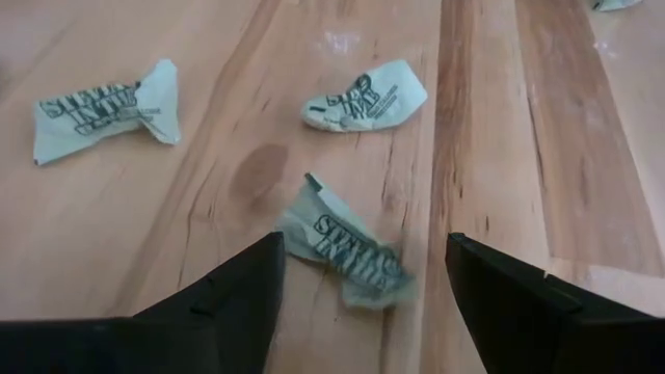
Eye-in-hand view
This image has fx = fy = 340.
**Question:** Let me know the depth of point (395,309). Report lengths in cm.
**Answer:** 10.5

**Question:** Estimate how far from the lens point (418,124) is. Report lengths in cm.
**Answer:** 14.5

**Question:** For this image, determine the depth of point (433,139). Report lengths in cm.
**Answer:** 14.2

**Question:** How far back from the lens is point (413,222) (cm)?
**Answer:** 12.1

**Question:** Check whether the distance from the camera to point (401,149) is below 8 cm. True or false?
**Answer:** false

